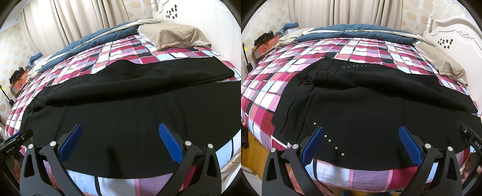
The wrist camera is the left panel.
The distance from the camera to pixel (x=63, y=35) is 113.6 cm.
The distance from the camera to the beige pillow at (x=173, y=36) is 32.6 cm.
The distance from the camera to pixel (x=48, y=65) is 76.9 cm.
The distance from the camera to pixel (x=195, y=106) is 14.0 cm.
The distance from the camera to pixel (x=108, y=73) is 26.3 cm.
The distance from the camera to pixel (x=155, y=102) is 17.7 cm.
